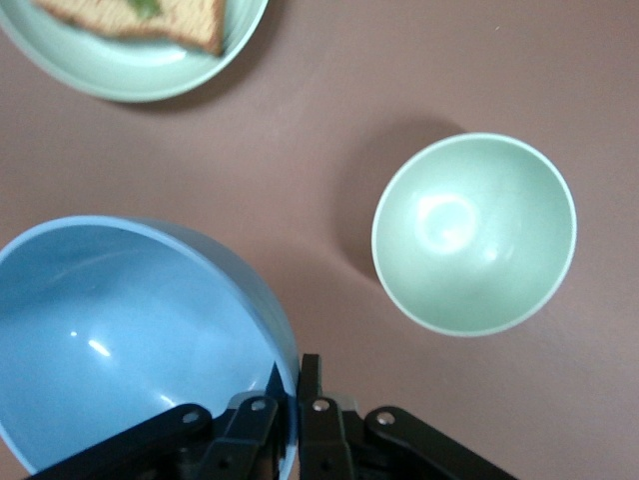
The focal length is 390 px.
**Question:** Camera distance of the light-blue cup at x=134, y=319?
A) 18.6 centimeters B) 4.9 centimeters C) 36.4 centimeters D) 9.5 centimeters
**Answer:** A)

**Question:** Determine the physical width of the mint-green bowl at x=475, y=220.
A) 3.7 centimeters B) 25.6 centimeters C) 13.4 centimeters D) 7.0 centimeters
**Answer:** C)

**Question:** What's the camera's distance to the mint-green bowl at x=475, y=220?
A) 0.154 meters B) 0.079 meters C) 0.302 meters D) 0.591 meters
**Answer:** C)

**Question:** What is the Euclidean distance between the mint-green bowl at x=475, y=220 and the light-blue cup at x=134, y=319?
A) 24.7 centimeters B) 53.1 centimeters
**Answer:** A)

